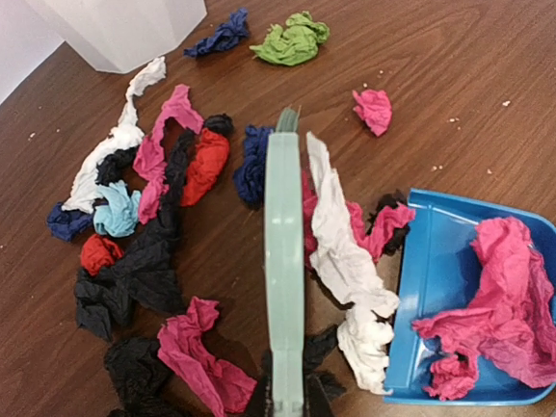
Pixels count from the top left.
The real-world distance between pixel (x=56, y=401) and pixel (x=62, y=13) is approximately 13.4in.
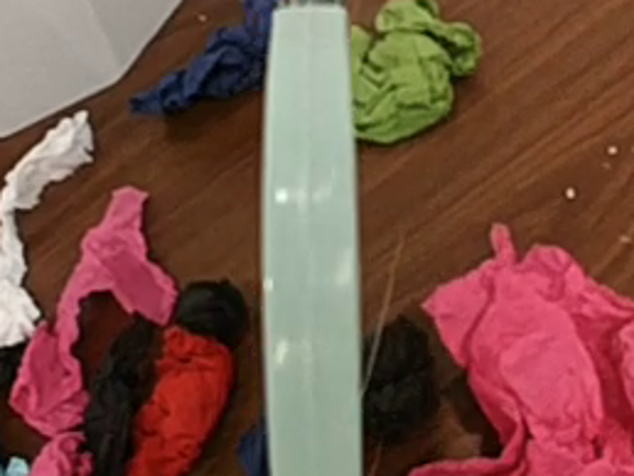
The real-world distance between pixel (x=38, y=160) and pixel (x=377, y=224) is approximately 5.4in.
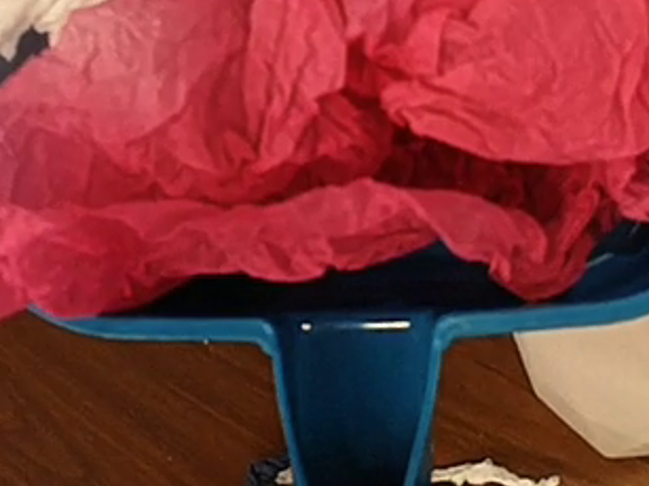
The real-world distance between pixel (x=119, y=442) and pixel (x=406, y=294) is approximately 17.7in.
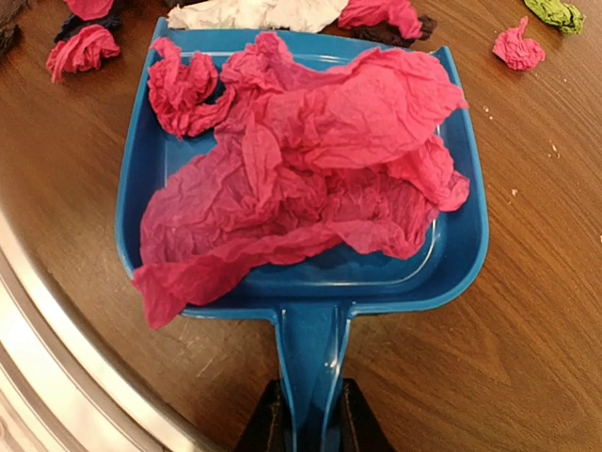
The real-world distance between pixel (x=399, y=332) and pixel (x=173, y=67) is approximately 4.8in.
